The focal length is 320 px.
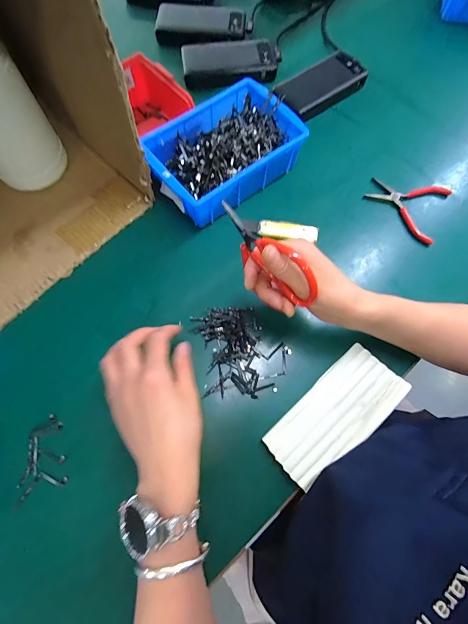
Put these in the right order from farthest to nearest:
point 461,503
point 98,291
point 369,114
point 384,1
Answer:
point 384,1 → point 369,114 → point 98,291 → point 461,503

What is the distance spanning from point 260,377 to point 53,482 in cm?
25.8

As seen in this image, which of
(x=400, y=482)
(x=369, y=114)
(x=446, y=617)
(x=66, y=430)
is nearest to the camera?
(x=446, y=617)

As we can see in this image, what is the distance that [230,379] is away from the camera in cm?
38.4

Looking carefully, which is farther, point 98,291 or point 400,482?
point 98,291

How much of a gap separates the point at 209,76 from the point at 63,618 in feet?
2.45

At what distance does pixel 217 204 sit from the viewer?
1.431ft

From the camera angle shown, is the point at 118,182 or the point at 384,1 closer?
the point at 118,182

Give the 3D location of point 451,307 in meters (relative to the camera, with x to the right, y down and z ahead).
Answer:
(0.250, -0.005, 0.366)

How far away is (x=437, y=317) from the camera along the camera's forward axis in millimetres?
347

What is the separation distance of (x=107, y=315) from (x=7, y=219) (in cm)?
20.6

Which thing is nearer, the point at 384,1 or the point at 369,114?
the point at 369,114

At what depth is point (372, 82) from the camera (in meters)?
0.56

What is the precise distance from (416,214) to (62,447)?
0.56m

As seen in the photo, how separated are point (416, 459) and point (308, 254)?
8.20 inches

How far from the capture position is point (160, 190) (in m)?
0.47

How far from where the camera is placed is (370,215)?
18.49 inches

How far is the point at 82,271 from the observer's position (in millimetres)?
434

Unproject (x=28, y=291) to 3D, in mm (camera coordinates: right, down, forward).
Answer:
(-269, -26, 417)

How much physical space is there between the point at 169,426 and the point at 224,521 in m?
0.14

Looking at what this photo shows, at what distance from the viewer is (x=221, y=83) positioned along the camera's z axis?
54.8 cm

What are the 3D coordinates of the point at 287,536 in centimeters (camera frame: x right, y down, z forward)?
(6.2, 26.2, 37.2)

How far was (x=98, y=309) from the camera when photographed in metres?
0.43
